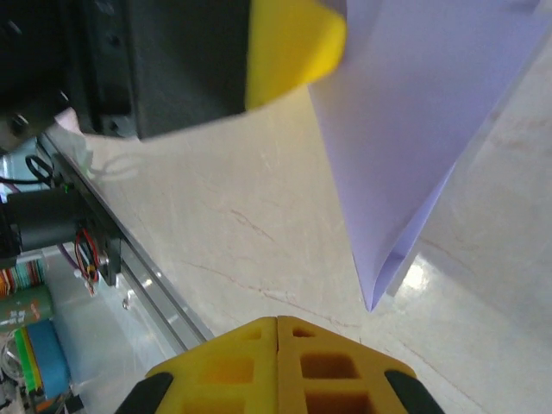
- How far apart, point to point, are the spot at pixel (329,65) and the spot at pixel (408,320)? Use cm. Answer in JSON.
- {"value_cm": 8.8}
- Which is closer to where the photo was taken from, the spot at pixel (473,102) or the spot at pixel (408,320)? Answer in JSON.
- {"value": "spot at pixel (473,102)"}
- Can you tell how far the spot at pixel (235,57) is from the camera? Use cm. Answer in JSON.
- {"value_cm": 8.9}
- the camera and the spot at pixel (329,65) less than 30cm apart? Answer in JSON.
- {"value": true}
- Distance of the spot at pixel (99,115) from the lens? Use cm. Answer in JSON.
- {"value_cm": 10.7}
